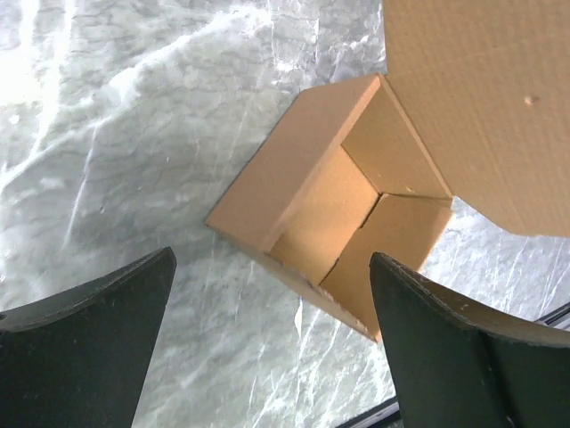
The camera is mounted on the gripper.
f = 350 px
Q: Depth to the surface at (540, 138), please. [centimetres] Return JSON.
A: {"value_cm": 15.1}
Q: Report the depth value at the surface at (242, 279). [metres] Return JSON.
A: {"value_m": 0.221}
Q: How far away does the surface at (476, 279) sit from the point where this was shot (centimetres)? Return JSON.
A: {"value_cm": 38.8}
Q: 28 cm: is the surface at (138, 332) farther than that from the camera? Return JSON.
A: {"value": false}
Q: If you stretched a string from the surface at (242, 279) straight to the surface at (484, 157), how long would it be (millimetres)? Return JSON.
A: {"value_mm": 154}
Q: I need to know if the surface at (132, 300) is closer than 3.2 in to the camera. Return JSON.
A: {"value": false}
